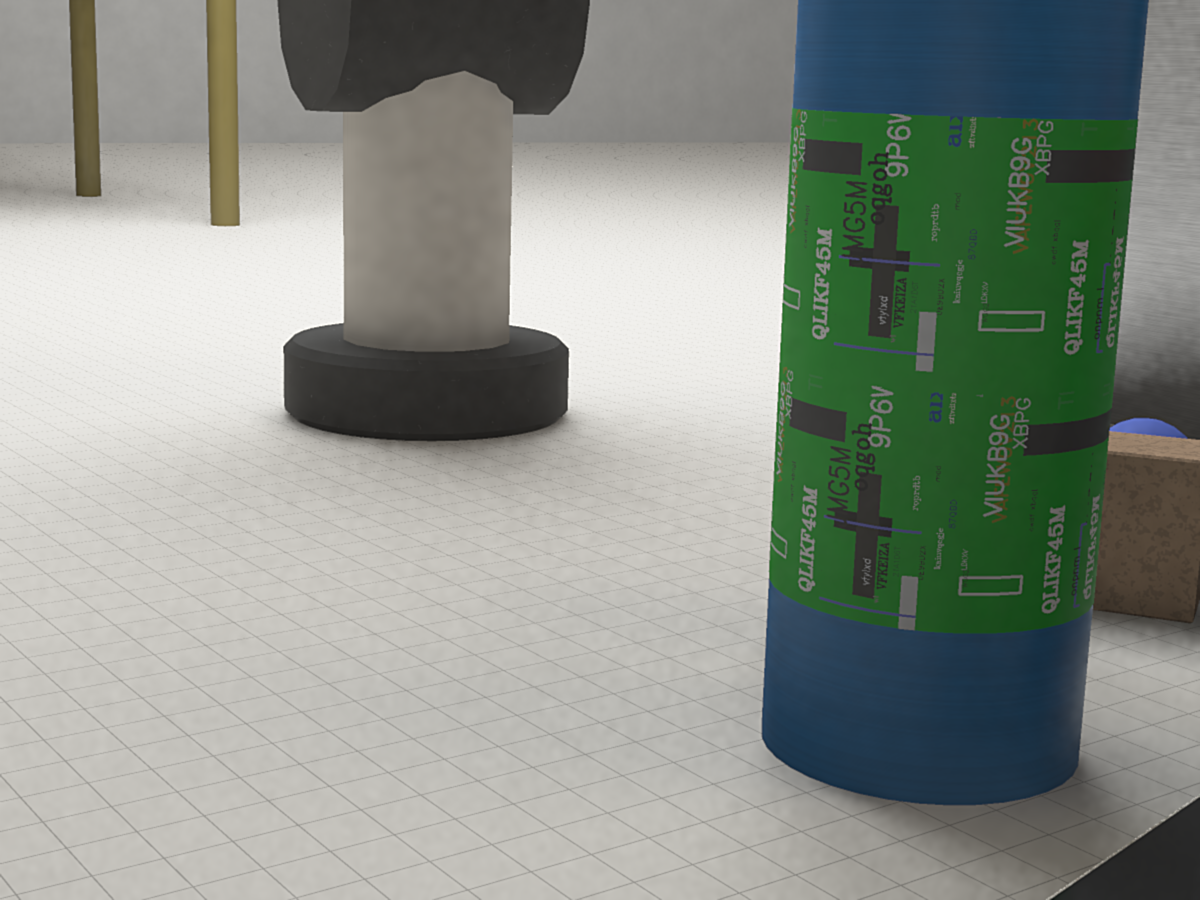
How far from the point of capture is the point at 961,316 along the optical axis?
0.363 meters

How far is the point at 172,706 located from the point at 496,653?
91 millimetres

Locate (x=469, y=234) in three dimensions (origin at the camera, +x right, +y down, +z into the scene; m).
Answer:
(-0.057, -0.093, 0.754)

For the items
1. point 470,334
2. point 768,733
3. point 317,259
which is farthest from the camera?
point 317,259

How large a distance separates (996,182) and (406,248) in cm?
42.8

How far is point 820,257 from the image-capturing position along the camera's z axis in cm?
37.8

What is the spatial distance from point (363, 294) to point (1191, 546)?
38.5 centimetres

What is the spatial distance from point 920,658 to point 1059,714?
39 millimetres

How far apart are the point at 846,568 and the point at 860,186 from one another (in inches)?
3.28

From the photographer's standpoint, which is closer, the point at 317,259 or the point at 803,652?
the point at 803,652

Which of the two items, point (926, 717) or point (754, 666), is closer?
point (926, 717)

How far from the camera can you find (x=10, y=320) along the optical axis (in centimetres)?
104.6

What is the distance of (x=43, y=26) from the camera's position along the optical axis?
3078 mm

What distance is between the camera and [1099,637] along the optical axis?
0.506 metres

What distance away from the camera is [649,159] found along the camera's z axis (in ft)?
10.341

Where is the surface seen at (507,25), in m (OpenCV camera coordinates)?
(-0.039, -0.179, 0.732)

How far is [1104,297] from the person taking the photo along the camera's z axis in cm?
37.5

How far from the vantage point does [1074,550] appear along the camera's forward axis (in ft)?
1.261

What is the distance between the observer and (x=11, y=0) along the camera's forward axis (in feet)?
9.967

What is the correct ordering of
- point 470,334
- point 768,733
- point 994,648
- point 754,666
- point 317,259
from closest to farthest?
point 994,648 → point 768,733 → point 754,666 → point 470,334 → point 317,259

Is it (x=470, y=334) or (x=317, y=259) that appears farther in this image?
(x=317, y=259)

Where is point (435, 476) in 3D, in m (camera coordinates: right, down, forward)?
(-0.064, 0.010, 0.681)

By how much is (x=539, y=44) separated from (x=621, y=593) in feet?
0.990
